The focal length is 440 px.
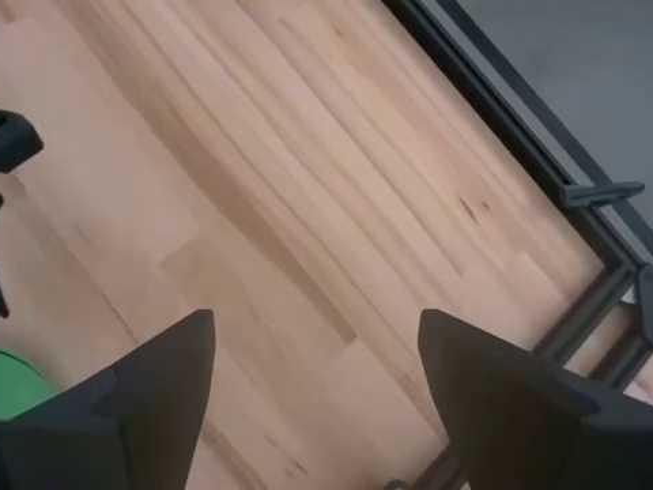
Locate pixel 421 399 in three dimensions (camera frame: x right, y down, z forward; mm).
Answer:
(80, 132, 386)

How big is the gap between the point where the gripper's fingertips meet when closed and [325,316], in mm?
270

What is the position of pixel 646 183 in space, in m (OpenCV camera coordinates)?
(1.177, -0.228, 1.742)

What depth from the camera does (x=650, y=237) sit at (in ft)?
5.551

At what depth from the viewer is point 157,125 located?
1.206ft

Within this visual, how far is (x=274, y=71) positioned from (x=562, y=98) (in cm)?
163.6

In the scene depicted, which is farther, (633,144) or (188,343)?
(633,144)

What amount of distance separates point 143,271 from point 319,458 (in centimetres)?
20.4

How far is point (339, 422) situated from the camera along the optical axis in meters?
0.360

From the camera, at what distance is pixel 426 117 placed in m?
0.451

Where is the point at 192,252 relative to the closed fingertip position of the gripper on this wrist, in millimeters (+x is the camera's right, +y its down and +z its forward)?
(-110, -13, 244)

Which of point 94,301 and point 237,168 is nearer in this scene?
point 94,301

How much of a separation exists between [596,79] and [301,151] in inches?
71.63

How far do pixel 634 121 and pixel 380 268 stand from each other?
1.851 meters

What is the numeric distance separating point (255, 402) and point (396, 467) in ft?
0.426

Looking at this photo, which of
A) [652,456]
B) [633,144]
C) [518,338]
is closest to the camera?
[652,456]

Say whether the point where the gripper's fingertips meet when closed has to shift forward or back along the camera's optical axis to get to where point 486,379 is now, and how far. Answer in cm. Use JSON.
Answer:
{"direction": "back", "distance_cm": 2.8}

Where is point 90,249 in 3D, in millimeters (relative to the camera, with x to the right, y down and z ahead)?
(-186, 4, 330)

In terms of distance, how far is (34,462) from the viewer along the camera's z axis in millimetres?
37

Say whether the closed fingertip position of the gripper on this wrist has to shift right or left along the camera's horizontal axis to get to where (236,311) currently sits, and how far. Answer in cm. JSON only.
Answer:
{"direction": "left", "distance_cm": 7.4}

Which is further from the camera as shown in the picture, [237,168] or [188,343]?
[237,168]

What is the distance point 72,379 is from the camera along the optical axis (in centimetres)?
30.7

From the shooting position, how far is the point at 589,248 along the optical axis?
477mm

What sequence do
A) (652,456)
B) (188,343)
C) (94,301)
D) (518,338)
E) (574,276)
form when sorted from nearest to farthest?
(652,456), (188,343), (94,301), (518,338), (574,276)

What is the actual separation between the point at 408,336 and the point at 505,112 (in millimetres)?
250

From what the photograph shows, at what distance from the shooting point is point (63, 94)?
0.349 m

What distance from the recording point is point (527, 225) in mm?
460
